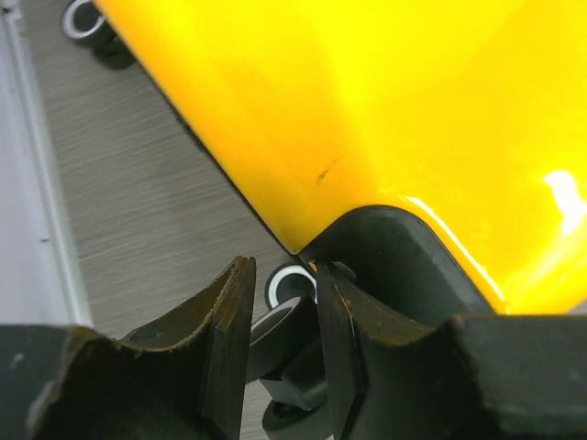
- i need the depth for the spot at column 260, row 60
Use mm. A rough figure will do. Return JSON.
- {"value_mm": 126}
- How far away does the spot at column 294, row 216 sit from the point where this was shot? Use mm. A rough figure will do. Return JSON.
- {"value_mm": 130}
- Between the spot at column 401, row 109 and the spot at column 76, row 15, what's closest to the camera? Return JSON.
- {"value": "spot at column 401, row 109"}
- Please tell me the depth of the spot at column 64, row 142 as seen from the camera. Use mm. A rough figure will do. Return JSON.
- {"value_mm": 388}
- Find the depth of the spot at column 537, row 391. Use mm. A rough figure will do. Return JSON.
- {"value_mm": 31}
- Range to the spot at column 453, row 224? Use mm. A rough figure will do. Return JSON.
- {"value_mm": 121}
